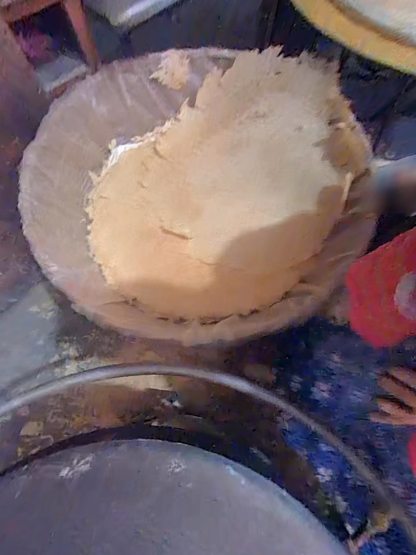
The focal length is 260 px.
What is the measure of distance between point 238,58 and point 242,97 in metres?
0.092

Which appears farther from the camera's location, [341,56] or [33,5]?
[341,56]

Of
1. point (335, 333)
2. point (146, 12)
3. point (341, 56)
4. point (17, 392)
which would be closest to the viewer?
point (335, 333)

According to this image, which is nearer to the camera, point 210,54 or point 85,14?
point 85,14

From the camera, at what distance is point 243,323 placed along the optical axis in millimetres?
507

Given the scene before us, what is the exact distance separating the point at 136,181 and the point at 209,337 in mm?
497

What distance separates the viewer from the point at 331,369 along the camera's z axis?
1.345ft

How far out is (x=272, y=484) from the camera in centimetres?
32.0

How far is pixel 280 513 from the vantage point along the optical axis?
0.312 m

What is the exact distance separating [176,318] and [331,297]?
0.327 meters

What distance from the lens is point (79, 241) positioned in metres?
0.653

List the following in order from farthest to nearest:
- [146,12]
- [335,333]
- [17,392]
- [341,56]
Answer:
[17,392] → [341,56] → [146,12] → [335,333]

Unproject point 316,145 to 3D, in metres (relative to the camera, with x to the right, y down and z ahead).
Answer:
(0.281, -0.344, 0.689)

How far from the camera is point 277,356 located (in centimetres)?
43.9

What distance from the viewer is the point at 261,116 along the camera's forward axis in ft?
2.470

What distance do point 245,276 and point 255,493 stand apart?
41.9 centimetres

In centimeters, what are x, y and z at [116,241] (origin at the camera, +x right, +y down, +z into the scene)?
(-23.8, -9.3, 69.2)

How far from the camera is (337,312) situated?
45.4 centimetres

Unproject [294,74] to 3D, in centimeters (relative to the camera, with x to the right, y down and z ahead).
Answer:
(22.8, -53.4, 69.7)

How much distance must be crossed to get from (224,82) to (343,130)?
357mm

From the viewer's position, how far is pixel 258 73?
71.5 cm

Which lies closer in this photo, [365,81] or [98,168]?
[365,81]

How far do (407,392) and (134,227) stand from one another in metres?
0.656
